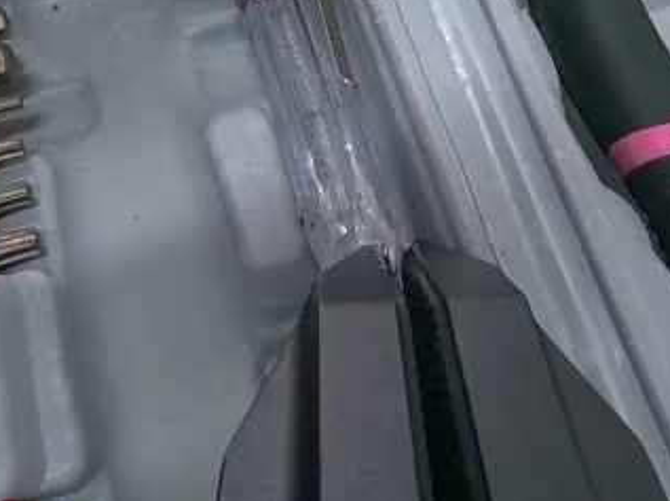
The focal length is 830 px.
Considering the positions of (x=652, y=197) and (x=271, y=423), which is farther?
(x=652, y=197)

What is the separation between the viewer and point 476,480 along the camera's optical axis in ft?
0.208

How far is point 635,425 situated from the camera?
9.9 centimetres

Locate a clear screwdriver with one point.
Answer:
(315,117)

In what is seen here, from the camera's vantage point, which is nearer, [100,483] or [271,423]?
[271,423]

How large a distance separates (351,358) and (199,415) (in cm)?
4.3

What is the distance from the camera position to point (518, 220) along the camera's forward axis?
10.7 centimetres

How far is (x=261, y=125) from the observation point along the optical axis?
121mm

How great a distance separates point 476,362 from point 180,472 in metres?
0.051

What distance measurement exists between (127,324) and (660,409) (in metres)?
0.069

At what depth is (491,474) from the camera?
6.3 centimetres

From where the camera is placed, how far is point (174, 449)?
109mm

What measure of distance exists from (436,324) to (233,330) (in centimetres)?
4.1

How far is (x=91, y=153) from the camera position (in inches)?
4.95

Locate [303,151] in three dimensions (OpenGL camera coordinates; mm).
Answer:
(-4, 14, -118)

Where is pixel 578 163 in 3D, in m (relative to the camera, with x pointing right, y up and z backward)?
(0.032, 0.011, -0.109)

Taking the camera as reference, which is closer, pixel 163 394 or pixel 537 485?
pixel 537 485

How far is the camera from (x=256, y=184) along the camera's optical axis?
11.8 cm
